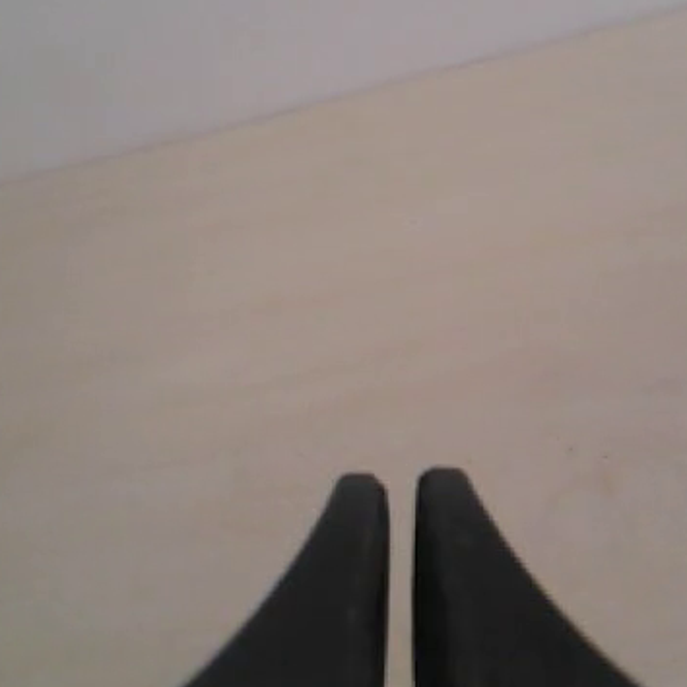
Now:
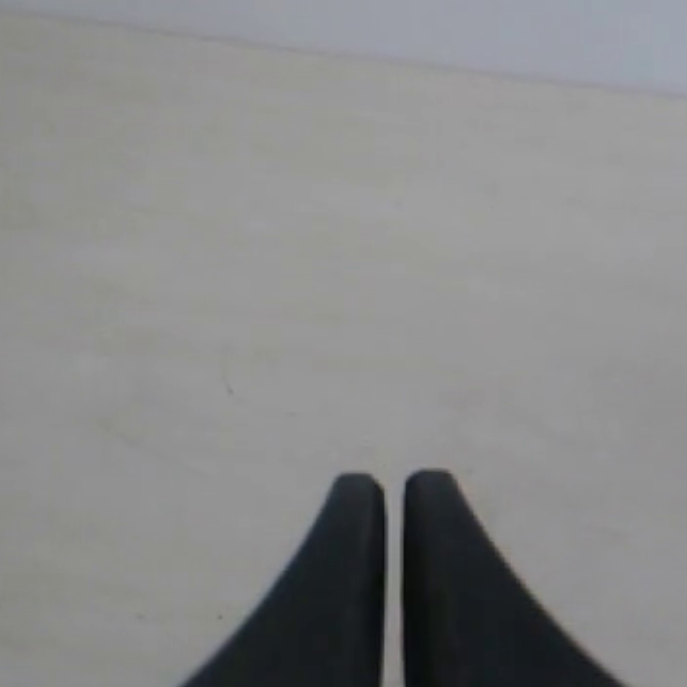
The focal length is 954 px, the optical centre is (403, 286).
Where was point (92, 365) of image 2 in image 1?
[195, 475]
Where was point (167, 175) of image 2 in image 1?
[214, 274]
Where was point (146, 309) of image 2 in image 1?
[229, 405]
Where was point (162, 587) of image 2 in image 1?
hidden
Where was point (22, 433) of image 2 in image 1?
[152, 560]
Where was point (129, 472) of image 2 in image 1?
[255, 563]
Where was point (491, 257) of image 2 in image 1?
[533, 236]
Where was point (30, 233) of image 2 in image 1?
[109, 374]
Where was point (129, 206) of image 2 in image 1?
[188, 316]
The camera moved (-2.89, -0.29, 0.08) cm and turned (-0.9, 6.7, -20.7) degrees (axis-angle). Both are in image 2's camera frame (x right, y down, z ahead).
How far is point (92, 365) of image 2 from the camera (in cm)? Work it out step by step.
In image 1: (195, 475)
Lens distortion: small
Without the rotation = (195, 475) rotated by (0.9, -6.7, 20.7) degrees = (24, 357)
Parallax in x = 24 - 92 = -68 px
Pixels from centre = 24 - 403 = -379 px
Depth = (focal length · move right - pixels from centre · move ahead) / parallax = (954 · (-2.89) - (-379) · 0.08) / (-68) = (-2757.06 - (-30.32)) / (-68) = -2726.74 / (-68) = 40.1 cm
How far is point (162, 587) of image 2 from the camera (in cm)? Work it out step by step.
In image 1: hidden, so can't triangulate
Depth by eye ≈ 31.4 cm
